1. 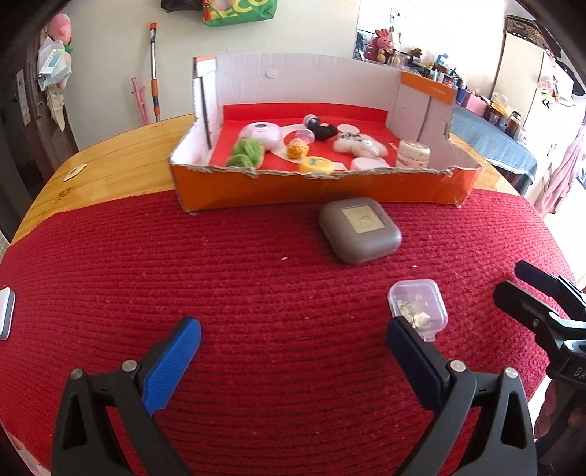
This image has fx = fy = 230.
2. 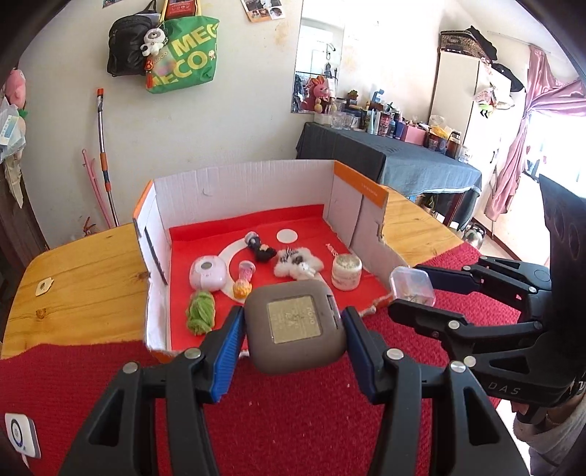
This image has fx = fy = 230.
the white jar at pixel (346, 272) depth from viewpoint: 0.249 m.
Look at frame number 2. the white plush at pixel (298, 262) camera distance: 0.285 m.
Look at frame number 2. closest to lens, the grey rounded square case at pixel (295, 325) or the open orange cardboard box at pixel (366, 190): The grey rounded square case.
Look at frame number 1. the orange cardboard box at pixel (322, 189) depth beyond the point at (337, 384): 0.050 m.
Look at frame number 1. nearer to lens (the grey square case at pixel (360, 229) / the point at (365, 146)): The grey square case at pixel (360, 229).
